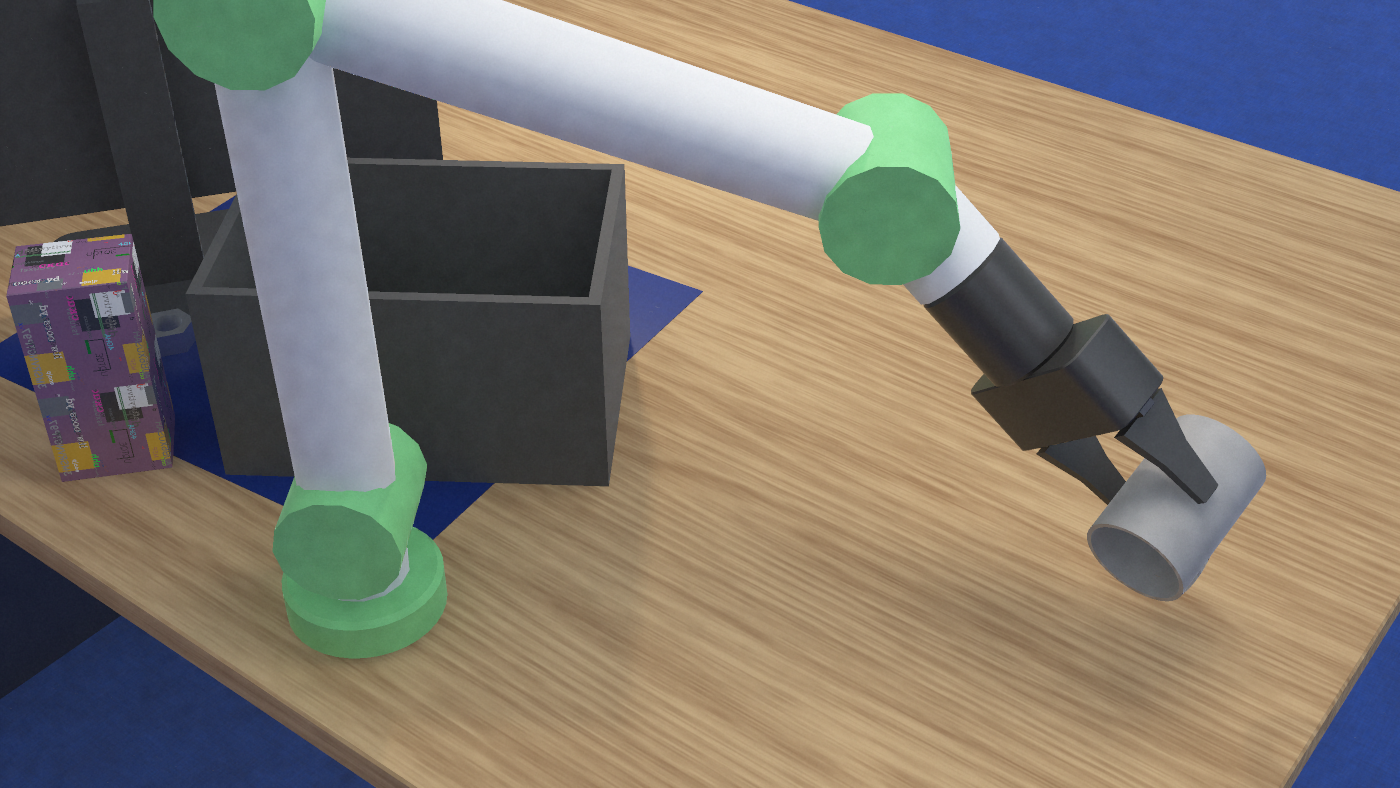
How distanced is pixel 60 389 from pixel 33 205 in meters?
0.275

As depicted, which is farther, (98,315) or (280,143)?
(98,315)

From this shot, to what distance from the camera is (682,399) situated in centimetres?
142.0

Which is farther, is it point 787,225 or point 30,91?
point 787,225

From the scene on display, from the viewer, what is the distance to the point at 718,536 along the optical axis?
1287mm

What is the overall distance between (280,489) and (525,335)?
0.798 feet

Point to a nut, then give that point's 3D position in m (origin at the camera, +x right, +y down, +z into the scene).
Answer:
(173, 331), at (-0.447, -0.053, 1.462)

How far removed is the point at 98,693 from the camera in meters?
2.262

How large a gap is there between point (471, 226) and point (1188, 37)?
2760 mm

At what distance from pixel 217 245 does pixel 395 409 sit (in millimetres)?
181

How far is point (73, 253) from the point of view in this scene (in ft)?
4.178

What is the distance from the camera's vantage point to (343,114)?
1.522 meters

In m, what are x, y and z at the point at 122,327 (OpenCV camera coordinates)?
(-0.424, -0.049, 1.266)

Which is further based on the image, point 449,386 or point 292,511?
point 449,386

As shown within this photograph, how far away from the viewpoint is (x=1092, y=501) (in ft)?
4.321

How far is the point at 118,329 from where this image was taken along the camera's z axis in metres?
1.266

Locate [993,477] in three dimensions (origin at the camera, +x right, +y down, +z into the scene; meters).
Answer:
(0.228, 0.065, 1.340)

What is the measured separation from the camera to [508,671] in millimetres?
1179
